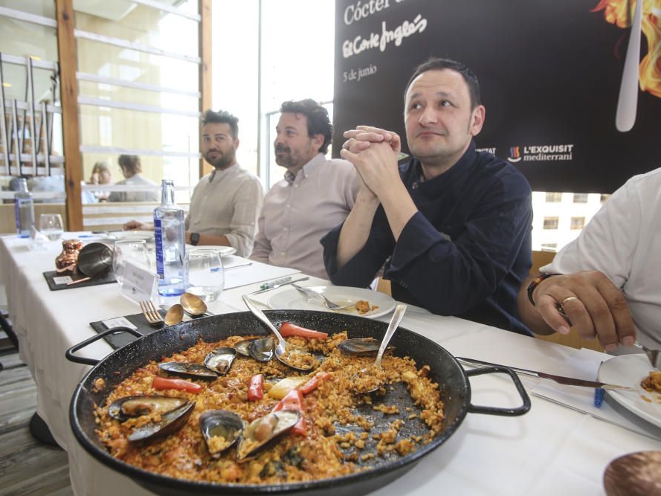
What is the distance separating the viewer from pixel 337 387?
2.05ft

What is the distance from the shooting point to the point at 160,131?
13.9 feet

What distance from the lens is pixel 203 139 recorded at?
3291mm

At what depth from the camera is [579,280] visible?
33.4 inches

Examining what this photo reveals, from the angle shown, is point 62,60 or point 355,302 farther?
point 62,60

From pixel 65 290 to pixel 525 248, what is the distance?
5.10 ft

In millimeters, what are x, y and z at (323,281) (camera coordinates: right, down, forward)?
(-28, 122, 1426)

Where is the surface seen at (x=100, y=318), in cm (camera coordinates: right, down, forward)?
(-59, 18, 99)

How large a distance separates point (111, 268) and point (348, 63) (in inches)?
106

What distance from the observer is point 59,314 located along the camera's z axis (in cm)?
102

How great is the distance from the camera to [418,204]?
1470 mm

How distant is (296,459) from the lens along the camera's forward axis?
0.46 meters

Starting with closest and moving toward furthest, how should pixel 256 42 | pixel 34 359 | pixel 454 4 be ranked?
1. pixel 34 359
2. pixel 454 4
3. pixel 256 42

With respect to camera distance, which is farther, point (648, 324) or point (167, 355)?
point (648, 324)

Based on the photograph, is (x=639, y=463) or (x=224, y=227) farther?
(x=224, y=227)

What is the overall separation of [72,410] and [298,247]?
76.1 inches

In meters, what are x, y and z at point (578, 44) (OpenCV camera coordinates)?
(1.26, -1.04, 2.02)

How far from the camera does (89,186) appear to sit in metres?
3.68

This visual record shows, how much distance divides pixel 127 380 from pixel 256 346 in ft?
0.74

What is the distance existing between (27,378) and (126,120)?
2612 millimetres

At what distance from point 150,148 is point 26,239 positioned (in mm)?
2040

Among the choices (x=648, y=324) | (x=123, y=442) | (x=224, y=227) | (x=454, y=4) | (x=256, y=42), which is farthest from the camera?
(x=256, y=42)

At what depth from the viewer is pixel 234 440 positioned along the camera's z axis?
0.47 meters
